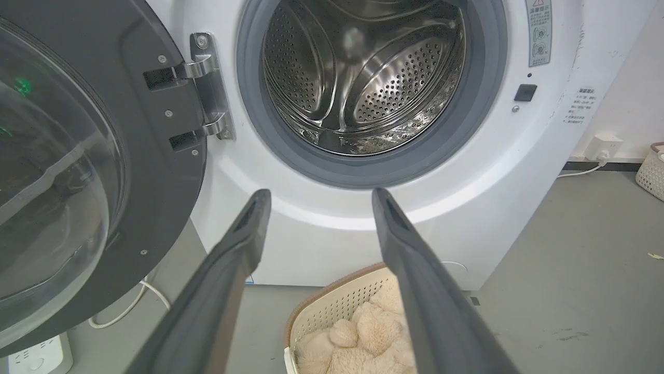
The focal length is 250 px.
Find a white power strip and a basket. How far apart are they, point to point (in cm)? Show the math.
White power strip: at (56, 352), depth ≈ 47.9 cm
Basket: at (330, 307), depth ≈ 48.8 cm
Gap across the image ≈ 56.7 cm
Depth gap = 48.8 - 47.9 = 0.9 cm
Straight-line distance = √(gap across the image² + depth gap²) = √(56.7² + 0.9²) = 56.7 cm
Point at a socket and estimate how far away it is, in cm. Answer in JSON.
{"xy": [605, 142], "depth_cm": 88.3}
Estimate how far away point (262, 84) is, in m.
0.345
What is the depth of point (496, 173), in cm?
38.5
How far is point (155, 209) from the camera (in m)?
0.324
